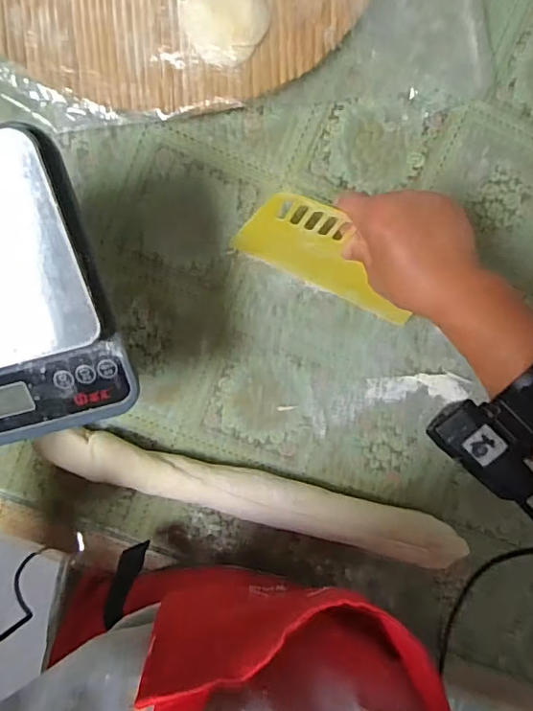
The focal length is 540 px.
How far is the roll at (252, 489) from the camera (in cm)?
51.6
